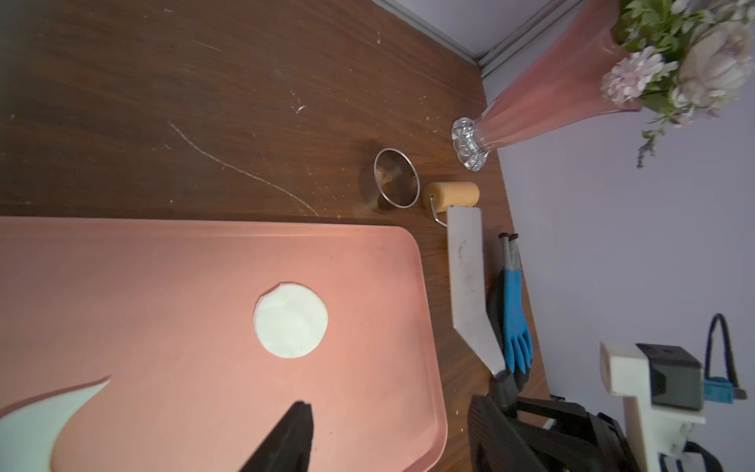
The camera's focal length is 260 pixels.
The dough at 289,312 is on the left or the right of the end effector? The answer is left.
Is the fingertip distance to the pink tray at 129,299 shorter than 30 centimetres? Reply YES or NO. YES
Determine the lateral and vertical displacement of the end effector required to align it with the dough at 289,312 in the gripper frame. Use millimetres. The in-plane displacement from the gripper axis to the dough at 289,312 amounts to 82 millimetres to the left and 71 millimetres down.
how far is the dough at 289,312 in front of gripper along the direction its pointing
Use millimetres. The dough at 289,312: 135 millimetres.
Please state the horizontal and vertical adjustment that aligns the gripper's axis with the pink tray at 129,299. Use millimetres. It's 174 millimetres to the left and 23 millimetres down.
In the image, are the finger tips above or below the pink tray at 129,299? The finger tips appear below the pink tray at 129,299 in the image.
